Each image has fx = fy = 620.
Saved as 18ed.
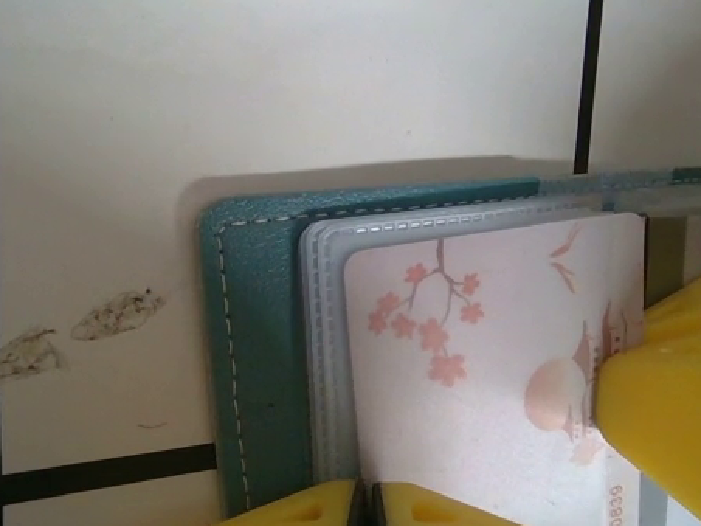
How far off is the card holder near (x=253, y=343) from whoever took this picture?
Depth: 8.6 cm.
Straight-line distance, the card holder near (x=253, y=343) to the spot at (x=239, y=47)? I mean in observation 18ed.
Just about 4.0 cm.
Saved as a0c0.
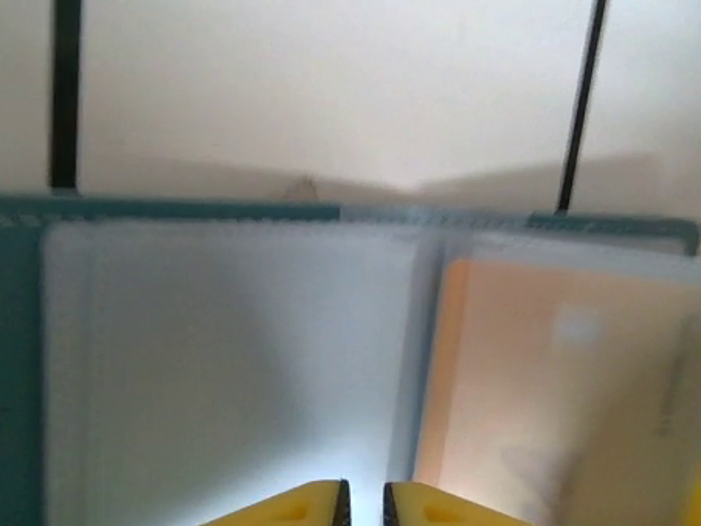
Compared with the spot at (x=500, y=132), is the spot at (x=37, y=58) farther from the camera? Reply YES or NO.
NO
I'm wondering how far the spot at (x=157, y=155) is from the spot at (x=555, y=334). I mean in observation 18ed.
Estimated: 6.8 cm.
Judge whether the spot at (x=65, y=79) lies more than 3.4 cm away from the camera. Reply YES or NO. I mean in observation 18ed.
YES
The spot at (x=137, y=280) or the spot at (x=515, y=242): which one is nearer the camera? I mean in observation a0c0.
The spot at (x=137, y=280) is closer.
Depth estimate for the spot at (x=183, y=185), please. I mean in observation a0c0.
The depth is 9.7 cm.
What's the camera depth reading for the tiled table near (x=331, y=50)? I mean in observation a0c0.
I'd say 10.3 cm.
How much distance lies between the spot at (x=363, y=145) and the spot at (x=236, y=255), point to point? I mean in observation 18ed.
roughly 2.6 cm
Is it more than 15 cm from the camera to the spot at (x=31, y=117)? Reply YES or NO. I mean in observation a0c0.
NO
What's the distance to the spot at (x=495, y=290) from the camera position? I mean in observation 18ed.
The camera is 9.6 cm from the spot at (x=495, y=290).
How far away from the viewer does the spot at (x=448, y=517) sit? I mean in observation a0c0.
Maybe 7.7 cm.
